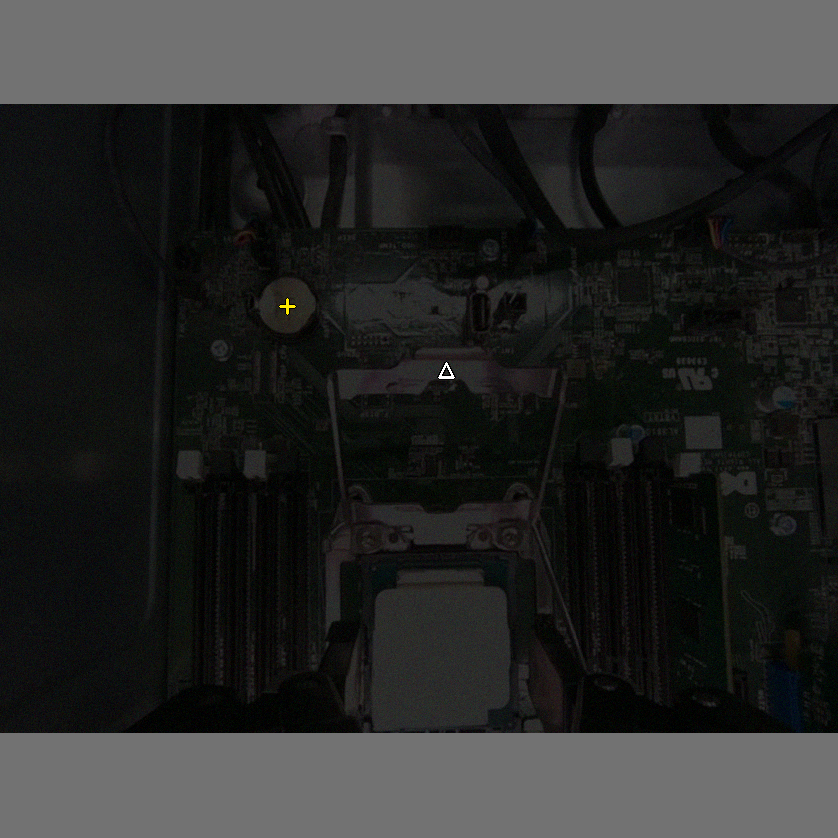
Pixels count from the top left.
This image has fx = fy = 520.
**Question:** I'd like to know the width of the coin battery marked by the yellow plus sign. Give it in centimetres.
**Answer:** 2.2 centimeters.

